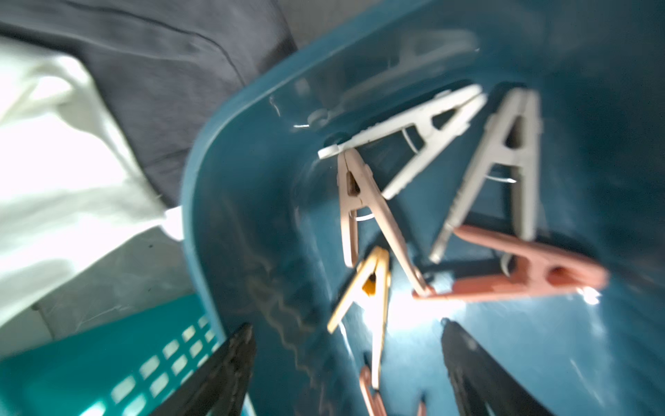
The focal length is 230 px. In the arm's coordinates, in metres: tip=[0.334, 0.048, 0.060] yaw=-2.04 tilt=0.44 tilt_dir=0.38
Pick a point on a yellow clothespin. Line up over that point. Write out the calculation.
Yellow clothespin: pixel (366, 291)
Where the gripper would land: (366, 290)
Error right in the image ≈ 0.000 m
Error up in the image ≈ -0.001 m
Image right, in the arm's axes = (cos(yaw), sin(yaw)) = (cos(-2.04), sin(-2.04)) = (-0.452, -0.892)
Image up, in the arm's axes = (-sin(yaw), cos(yaw)) = (0.892, -0.452)
Move = error right × image right + error up × image up = 0.000 × (-0.452, -0.892) + (-0.001) × (0.892, -0.452) = (-0.001, 0.000) m
Goal = tip + move = (0.334, 0.048) + (-0.001, 0.000) = (0.333, 0.048) m
Length of the move = √((-0.001)² + 0.000²) = 0.001 m
Lined up to begin with (within 0.02 m)? 0.001 < 0.02, so yes
